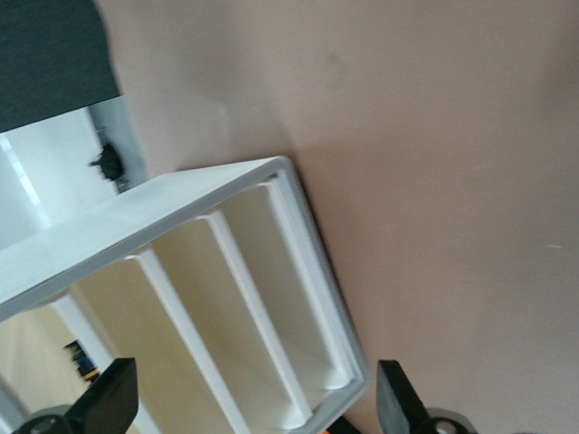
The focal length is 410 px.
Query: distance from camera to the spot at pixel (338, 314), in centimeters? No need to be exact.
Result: 42 cm
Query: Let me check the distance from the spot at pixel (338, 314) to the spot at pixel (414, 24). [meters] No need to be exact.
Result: 0.28 m
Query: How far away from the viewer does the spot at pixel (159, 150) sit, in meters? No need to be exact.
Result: 0.69 m
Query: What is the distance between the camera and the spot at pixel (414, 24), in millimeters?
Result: 237 mm
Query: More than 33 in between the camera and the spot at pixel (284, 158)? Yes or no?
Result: no
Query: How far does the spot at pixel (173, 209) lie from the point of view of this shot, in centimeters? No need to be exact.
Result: 33 cm
